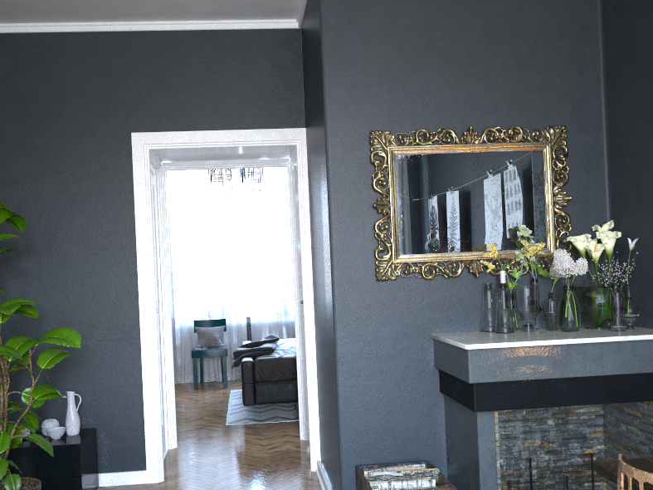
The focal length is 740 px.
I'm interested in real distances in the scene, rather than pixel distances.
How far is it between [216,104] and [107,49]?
782 millimetres

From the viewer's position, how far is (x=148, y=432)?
471 cm

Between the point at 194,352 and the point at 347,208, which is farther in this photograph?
the point at 194,352

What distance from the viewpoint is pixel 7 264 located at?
15.4 ft

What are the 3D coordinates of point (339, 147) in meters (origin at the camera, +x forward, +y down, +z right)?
(3.81, -0.50, 0.07)

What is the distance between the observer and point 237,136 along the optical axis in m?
4.85

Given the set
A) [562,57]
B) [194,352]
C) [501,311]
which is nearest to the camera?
[501,311]

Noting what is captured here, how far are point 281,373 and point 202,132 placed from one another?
8.81 ft

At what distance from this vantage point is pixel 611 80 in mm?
3901

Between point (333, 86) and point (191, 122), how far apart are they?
1397 mm

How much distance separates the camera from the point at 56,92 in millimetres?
4774

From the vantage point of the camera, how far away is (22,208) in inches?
186

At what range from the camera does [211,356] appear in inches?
341

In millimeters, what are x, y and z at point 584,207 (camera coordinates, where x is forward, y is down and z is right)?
(3933, -198, 1364)

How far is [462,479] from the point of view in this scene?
352cm

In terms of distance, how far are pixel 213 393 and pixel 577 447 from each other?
5.23 meters

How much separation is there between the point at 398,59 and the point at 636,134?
1.24m

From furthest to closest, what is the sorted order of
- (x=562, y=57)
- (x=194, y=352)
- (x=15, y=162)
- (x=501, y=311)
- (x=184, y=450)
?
(x=194, y=352) → (x=184, y=450) → (x=15, y=162) → (x=562, y=57) → (x=501, y=311)

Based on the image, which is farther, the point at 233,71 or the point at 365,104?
the point at 233,71

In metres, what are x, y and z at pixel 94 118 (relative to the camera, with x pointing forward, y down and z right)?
(4.79, -0.82, -1.51)

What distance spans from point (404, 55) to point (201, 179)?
5864 mm

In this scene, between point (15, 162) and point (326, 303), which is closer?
point (326, 303)

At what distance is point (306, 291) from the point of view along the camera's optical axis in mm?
4872
